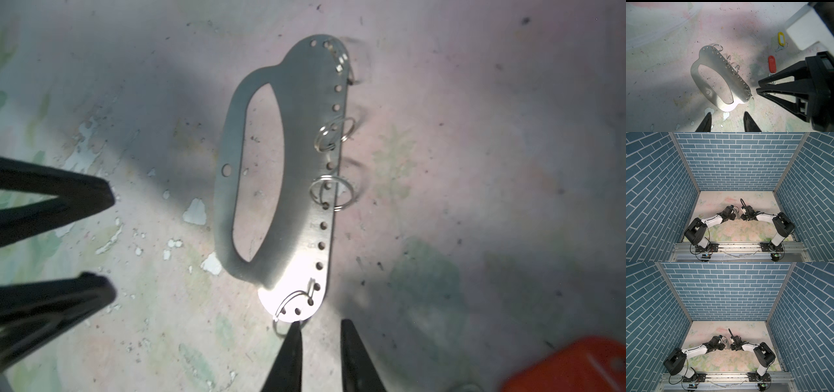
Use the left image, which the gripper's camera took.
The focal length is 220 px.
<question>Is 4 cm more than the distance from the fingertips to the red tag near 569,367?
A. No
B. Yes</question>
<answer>A. No</answer>
